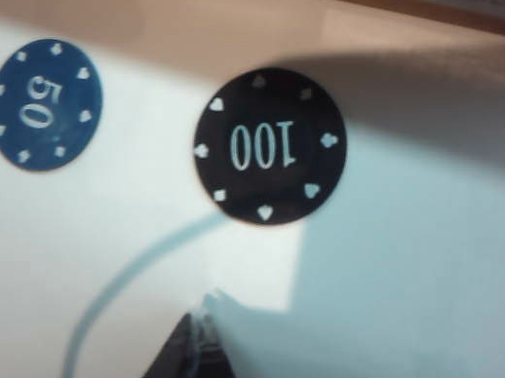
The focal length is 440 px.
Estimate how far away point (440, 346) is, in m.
0.10
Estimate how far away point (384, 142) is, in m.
0.10
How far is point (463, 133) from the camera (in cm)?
9.8
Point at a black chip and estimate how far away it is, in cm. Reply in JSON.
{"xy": [271, 145], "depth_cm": 10.9}
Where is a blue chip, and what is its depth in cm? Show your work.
Position in the image: (44, 103)
Edge pixels: (32, 170), (58, 40)
Size in the image = √((58 - 32)² + (170 - 40)²) = 133 px
Physical size ≈ 3.9 cm
Distance from the camera = focal length · physical size / size in the image = 440 · 3.9 / 133 = 12.9 cm
